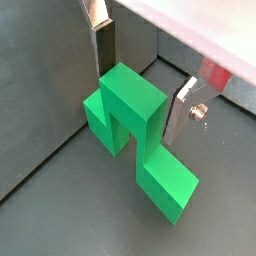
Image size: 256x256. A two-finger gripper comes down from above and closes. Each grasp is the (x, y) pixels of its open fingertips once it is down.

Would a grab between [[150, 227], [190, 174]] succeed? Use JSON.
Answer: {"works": false, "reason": "off_balance"}

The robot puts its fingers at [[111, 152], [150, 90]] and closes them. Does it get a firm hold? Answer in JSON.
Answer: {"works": true}

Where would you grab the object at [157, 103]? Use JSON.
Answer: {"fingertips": [[121, 161], [168, 105]]}

